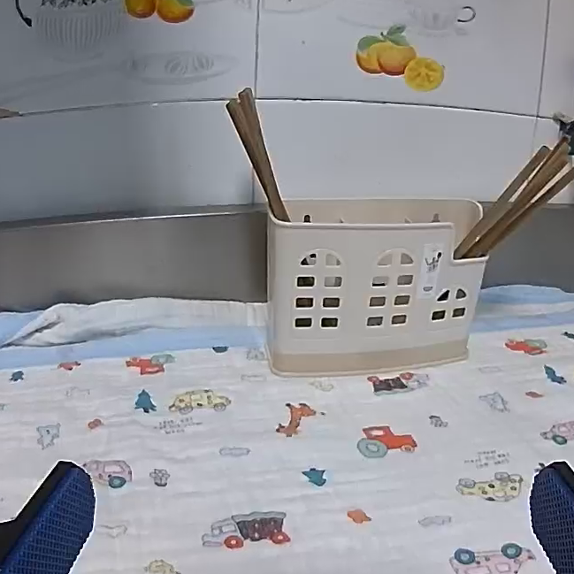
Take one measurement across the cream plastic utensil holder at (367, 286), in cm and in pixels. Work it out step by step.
Real size ~ 15.6 cm
Opposite edges: (377, 200), (377, 373)
Size in pixels = 373 - 200 = 173 px
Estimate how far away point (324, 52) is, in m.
0.492
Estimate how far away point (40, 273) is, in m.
0.494
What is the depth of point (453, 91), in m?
0.541
